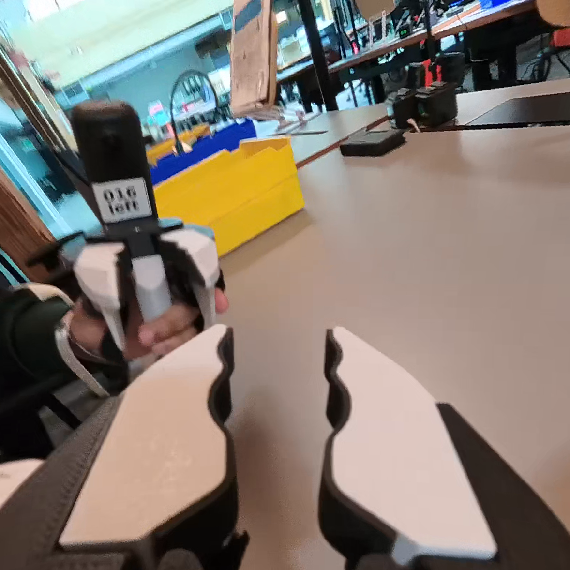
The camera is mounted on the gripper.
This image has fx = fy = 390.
Of the two, the table at <470, 290> and pixel <552, 38>, the farther is pixel <552, 38>.
Pixel <427, 309> lies at roughly 0.313 m from the camera.
Comparing pixel <364, 423> and pixel <322, 211>, the smaller distance from the camera belongs to pixel <364, 423>.
The distance between the lens and pixel <392, 33> is 3.070 m.
In this image, the depth of pixel <413, 565> is roughly 0.056 m.
The distance between the camera and pixel <34, 402> comes out to 0.401 m.
The real-world distance between pixel <552, 38> and pixel <322, 211> is approximately 4.492 m.
